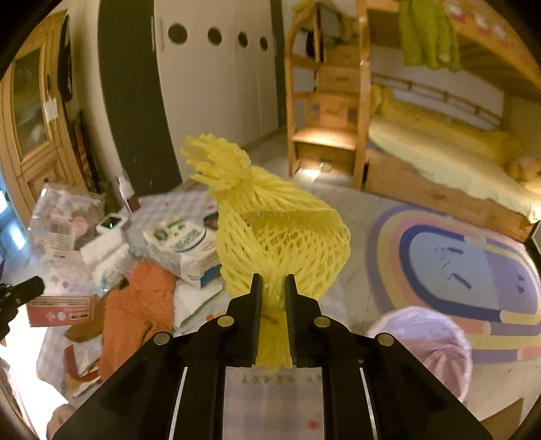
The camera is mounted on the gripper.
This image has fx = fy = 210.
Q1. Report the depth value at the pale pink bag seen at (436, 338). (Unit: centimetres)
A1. 31.1 cm

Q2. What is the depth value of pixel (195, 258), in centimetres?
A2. 20.7 cm

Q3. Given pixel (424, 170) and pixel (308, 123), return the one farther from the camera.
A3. pixel (308, 123)

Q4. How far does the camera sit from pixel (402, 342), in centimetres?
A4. 37.4 cm

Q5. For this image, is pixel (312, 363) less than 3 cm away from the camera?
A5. no

